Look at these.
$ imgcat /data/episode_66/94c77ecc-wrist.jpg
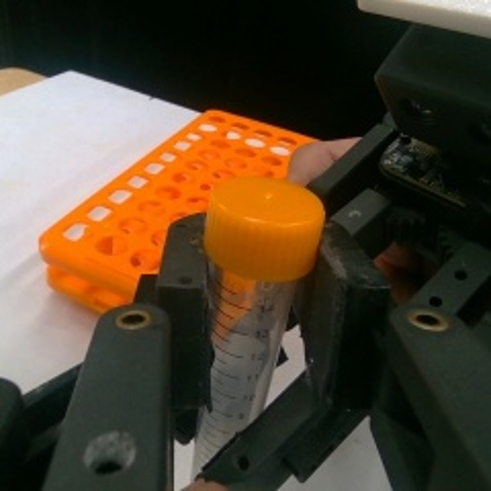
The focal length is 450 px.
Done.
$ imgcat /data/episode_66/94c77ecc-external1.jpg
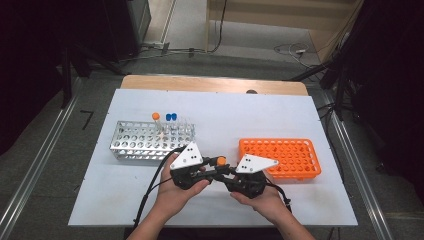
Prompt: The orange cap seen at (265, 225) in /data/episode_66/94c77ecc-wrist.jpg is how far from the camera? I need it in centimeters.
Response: 8.3

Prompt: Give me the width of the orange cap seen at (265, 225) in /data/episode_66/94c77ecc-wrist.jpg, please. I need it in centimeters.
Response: 2.3

